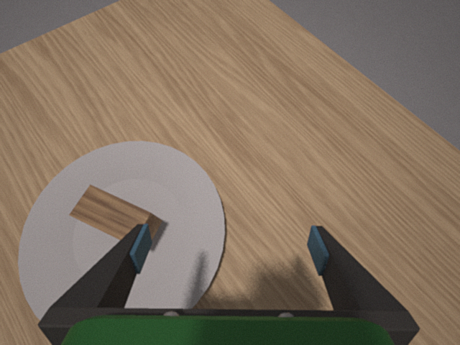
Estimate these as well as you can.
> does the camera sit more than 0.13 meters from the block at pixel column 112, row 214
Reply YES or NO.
YES
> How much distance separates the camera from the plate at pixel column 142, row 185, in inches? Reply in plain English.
The plate at pixel column 142, row 185 appears at a camera distance of 10.0 inches.
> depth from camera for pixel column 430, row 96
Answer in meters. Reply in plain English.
Pixel column 430, row 96 has a depth from the camera of 1.430 meters.
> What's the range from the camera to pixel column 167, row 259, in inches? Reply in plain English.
In camera coordinates, pixel column 167, row 259 has a depth of 9.0 inches.
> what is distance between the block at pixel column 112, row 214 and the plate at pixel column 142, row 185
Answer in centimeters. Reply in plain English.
A string stretched from the block at pixel column 112, row 214 to the plate at pixel column 142, row 185 would measure 6.0 centimeters.
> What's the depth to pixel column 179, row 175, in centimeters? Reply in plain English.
Measured from the camera, pixel column 179, row 175 is 25.3 centimeters away.
